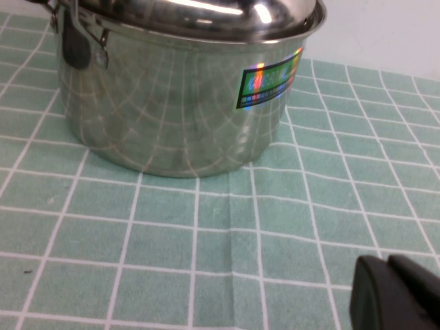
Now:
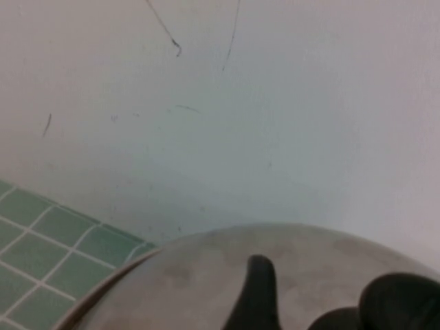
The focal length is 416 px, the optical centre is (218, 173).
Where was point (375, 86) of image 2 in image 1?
out of view
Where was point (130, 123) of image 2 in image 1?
out of view
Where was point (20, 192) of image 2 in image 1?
out of view
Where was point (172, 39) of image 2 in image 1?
out of view
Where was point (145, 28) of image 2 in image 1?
out of view
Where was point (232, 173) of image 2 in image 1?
out of view
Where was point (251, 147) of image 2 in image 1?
out of view
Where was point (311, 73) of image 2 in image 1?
out of view
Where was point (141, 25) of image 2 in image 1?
out of view
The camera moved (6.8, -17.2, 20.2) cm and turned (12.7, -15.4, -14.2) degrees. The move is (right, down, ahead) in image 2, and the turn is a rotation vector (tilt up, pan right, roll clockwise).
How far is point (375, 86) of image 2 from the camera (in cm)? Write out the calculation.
Match in image 1: out of view, so can't triangulate
Depth by eye ≈ 28.4 cm
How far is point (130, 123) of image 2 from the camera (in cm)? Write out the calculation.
Match in image 1: out of view, so can't triangulate
Depth by eye ≈ 35.2 cm
